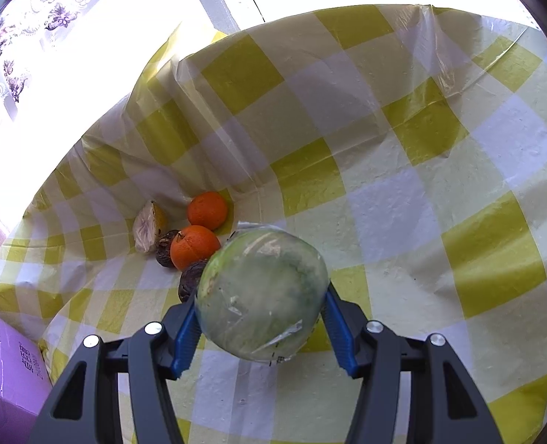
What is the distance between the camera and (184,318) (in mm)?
81

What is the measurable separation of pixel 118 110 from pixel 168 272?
0.180m

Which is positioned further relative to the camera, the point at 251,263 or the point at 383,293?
the point at 383,293

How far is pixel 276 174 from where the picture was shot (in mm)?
211

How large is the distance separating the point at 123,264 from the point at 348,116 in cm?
31.6

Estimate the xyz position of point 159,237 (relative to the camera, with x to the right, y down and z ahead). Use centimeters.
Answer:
(-12.4, 1.7, 22.6)

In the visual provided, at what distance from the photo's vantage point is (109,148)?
20.3 cm

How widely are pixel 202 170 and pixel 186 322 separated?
18.0cm

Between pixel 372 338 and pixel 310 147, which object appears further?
pixel 310 147

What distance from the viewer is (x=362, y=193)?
0.537 feet

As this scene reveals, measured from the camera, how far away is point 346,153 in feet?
0.580

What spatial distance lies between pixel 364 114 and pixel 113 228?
345 mm

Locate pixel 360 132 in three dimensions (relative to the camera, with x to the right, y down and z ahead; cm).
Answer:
(7.1, -7.3, 16.6)

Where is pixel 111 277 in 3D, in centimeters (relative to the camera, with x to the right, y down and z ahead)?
(-22.3, 7.5, 24.8)

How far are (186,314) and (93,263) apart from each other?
32.9 cm

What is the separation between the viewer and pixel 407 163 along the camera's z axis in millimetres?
145

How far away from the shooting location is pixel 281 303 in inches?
3.65

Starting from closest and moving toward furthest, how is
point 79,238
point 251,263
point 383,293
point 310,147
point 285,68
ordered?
point 251,263 → point 383,293 → point 285,68 → point 310,147 → point 79,238

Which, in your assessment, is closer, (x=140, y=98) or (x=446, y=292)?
(x=446, y=292)

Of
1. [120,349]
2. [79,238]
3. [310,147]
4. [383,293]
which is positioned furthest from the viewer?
[79,238]

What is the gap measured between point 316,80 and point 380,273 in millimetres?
152

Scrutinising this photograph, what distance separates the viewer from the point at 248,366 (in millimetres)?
121

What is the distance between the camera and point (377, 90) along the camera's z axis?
0.479ft
